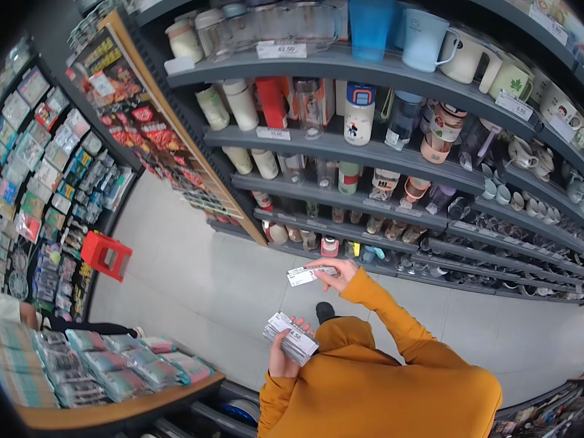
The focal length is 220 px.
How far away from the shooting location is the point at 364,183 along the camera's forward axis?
80.3 centimetres

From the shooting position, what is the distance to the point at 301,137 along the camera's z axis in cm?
60.9

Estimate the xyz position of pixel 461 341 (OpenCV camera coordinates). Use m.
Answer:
(1.192, 0.866, 1.059)

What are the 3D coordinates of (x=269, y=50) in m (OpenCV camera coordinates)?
(-0.048, -0.328, 0.345)

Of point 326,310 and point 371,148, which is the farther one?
point 326,310

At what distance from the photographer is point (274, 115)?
0.56 m

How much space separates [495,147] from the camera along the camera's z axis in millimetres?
394

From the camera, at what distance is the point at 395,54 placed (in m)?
0.35

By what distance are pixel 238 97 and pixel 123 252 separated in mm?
2077

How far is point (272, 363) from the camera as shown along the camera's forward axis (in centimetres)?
37.7

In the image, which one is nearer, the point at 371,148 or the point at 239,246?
the point at 371,148

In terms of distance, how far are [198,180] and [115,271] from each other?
1.86m

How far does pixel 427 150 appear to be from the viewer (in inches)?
18.94

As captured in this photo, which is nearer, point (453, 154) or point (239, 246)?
point (453, 154)

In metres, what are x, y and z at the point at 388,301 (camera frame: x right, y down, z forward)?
(0.178, 0.153, 0.366)

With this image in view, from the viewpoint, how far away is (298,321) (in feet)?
1.47

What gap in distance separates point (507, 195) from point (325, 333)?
729mm

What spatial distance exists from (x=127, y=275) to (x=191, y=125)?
191.3cm

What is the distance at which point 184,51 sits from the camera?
388 mm

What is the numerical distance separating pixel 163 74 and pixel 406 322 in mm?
797

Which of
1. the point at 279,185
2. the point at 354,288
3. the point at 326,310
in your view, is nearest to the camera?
the point at 354,288

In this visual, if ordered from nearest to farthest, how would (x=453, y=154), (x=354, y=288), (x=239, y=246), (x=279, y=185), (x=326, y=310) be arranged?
(x=354, y=288) → (x=453, y=154) → (x=279, y=185) → (x=326, y=310) → (x=239, y=246)

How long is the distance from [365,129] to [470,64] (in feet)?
1.04
